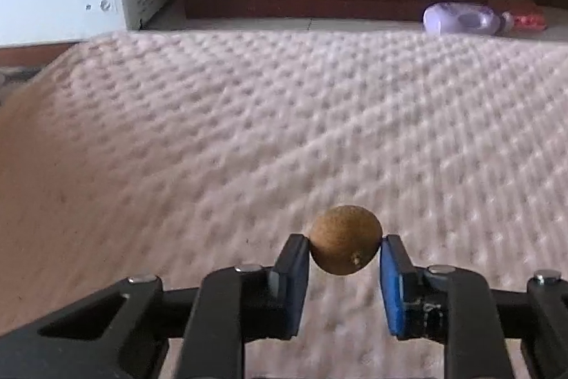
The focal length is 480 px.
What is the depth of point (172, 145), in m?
0.299
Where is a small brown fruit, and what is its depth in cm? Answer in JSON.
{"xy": [347, 232], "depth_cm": 15.6}
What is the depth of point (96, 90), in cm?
36.2
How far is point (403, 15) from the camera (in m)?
1.685
